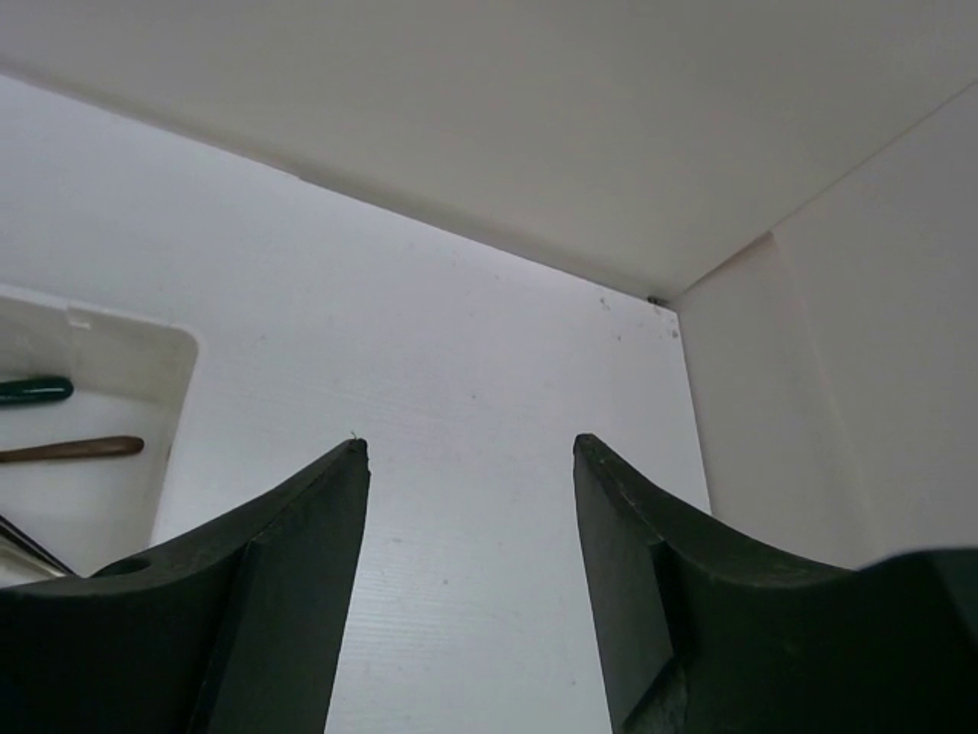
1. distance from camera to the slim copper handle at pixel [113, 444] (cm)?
35.7 cm
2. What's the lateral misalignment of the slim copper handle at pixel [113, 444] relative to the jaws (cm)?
left 22.0 cm
